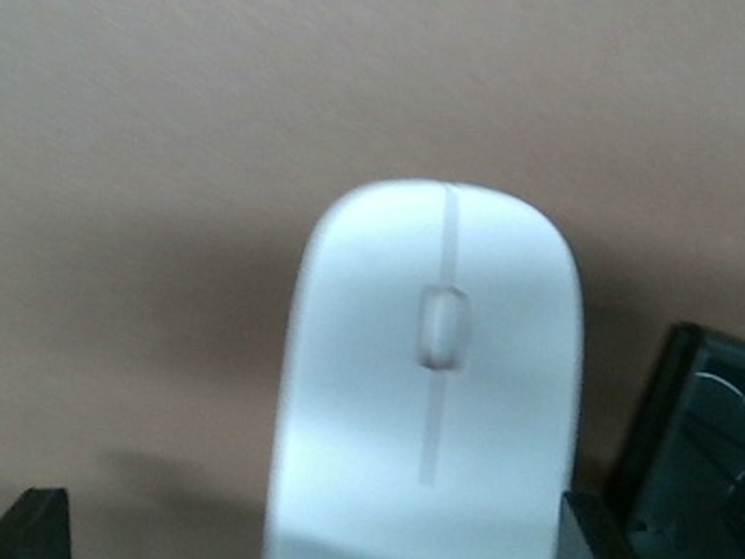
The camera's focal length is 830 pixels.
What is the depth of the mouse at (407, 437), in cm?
16.8
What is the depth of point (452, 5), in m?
0.17
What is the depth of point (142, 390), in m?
0.18
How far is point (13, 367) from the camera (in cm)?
17.7
